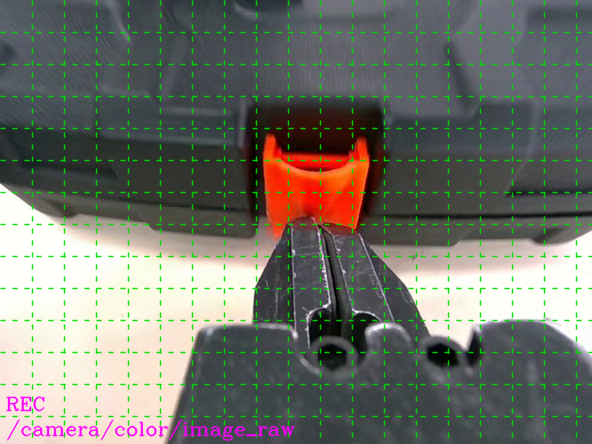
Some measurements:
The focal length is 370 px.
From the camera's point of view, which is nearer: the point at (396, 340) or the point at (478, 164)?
point at (396, 340)
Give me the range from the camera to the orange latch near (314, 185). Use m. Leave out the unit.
0.091
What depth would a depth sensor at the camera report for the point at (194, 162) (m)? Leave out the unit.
0.092
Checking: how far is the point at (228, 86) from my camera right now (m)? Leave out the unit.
0.090
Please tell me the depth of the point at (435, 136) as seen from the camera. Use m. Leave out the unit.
0.084
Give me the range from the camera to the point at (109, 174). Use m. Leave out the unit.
0.101
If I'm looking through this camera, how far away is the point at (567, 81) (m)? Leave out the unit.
0.094
